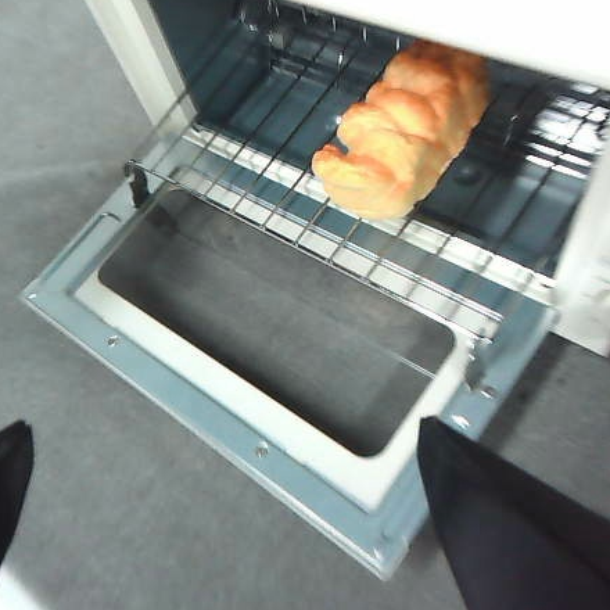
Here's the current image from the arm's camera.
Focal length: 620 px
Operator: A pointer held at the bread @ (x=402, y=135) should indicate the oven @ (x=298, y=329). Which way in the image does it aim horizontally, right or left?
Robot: Left
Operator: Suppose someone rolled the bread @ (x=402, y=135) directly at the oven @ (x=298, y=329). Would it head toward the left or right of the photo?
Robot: Left
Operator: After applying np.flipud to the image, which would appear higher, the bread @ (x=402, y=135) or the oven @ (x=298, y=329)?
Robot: The oven
